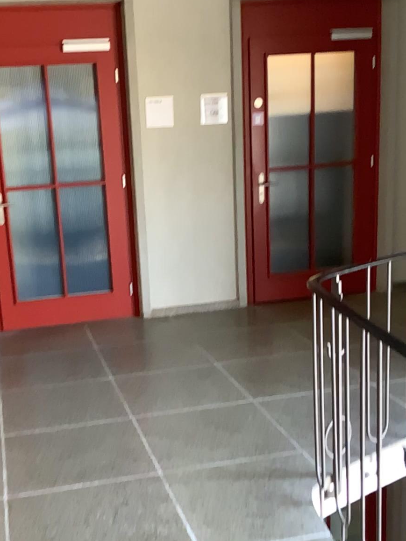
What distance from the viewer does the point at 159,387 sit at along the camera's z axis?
14.2 feet

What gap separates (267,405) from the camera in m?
4.04

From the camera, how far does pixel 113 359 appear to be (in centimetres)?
482

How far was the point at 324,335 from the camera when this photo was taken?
9.41 ft

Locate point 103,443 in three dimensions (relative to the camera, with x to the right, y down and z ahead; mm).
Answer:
(-489, 851, 3605)

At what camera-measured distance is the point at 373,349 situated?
233 cm

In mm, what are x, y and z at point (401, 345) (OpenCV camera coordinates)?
(600, 230, 2297)

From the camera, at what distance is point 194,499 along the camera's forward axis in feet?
10.0

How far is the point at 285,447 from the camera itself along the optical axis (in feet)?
11.6

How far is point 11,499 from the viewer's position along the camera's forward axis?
3.07 meters

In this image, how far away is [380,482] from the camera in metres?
2.36
